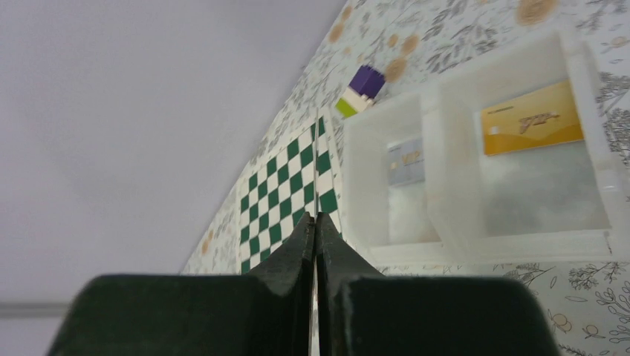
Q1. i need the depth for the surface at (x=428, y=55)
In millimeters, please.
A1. It's roughly 434 millimeters from the lens.

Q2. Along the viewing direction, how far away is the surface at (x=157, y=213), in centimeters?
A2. Maybe 76.5 centimeters.

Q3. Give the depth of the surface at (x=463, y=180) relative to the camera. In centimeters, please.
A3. About 30.6 centimeters from the camera.

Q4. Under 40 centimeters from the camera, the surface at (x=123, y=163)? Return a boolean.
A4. False

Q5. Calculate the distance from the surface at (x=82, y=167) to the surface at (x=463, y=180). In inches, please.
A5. They're about 26.8 inches apart.

